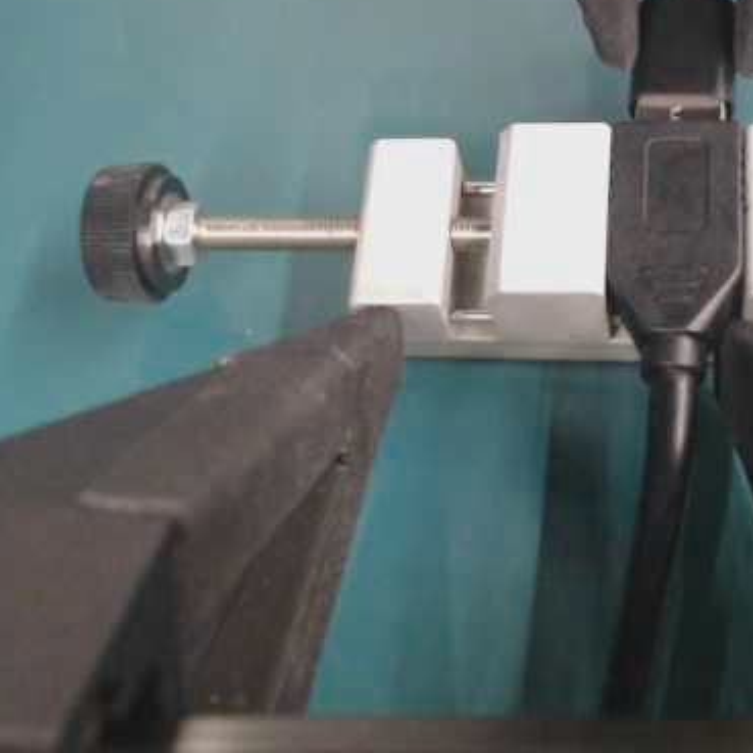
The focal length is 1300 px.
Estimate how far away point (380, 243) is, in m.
0.168
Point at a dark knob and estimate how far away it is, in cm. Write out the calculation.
Location: (125, 268)
Endpoints: (133, 166), (133, 300)
Apparent span = 300 - 166 = 134 px
Real span ~ 1.8 cm
Depth = focal length * real span / apparent span = 1300 * 1.8 / 134 = 17.5 cm
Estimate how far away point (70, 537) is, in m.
0.087
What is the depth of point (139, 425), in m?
0.107
